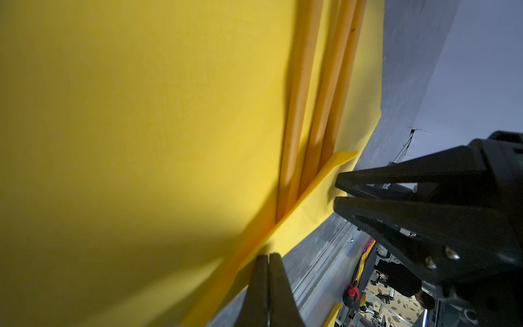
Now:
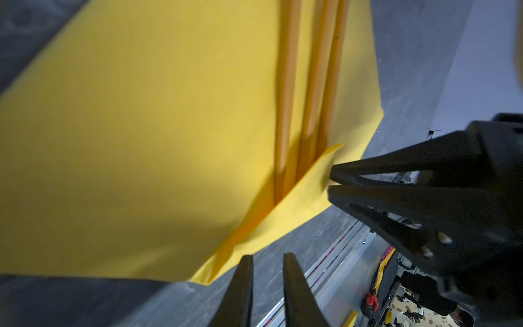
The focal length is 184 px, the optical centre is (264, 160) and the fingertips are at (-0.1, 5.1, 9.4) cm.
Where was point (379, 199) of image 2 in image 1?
[389, 214]
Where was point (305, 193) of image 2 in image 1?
[310, 207]
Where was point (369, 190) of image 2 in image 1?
[379, 204]
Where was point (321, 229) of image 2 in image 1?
[317, 236]
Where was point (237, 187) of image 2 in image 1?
[235, 209]
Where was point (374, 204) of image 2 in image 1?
[384, 218]
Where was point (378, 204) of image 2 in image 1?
[388, 218]
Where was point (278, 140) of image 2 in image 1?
[285, 150]
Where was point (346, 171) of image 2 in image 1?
[351, 179]
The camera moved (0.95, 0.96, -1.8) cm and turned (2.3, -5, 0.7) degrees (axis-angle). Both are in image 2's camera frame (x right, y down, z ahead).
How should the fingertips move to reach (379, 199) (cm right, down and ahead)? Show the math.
In image 1: (389, 214)
Lens distortion: small
Without the rotation = (389, 214) rotated by (-2.3, 5, -0.7) degrees = (417, 224)
Parallax in x = 417 - 379 = 38 px
Pixels from centre = 417 - 264 = 153 px
Depth = (focal length * move right - pixels from centre * move ahead) / parallax = (184 * 0.95 - 153 * (-1.8)) / 38 = (174.8 - (-275.4)) / 38 = 450.2 / 38 = 11.8 cm
Right of the camera: about 7.3 cm
Down from the camera: about 2.3 cm
Offset = (right, down, depth) - fingertips = (7.3, 2.3, 11.8) - (-0.1, 5.1, 9.4) = (7.4, -2.8, 2.4) cm
Is that point where the fingertips would close? no
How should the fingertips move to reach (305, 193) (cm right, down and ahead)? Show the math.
In image 1: (310, 207)
Lens distortion: small
Without the rotation = (310, 207) rotated by (-2.3, 5, -0.7) degrees = (329, 216)
Parallax in x = 329 - 305 = 24 px
Pixels from centre = 329 - 264 = 65 px
Depth = (focal length * move right - pixels from centre * move ahead) / parallax = (184 * 0.95 - 65 * (-1.8)) / 24 = (174.8 - (-117)) / 24 = 291.8 / 24 = 12.2 cm
Right of the camera: about 2.7 cm
Down from the camera: about 2.0 cm
Offset = (right, down, depth) - fingertips = (2.7, 2.0, 12.2) - (-0.1, 5.1, 9.4) = (2.8, -3.1, 2.8) cm
Is that point where the fingertips would close? no
